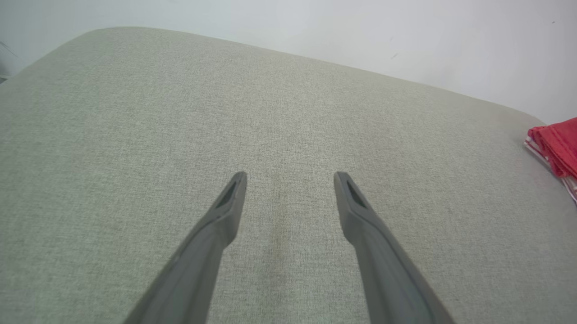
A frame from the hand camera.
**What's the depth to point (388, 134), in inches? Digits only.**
10.4

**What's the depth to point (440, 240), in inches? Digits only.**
7.6

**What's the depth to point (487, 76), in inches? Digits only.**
24.4

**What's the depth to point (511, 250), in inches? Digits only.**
8.0

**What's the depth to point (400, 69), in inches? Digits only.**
23.8

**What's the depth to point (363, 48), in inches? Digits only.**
22.1

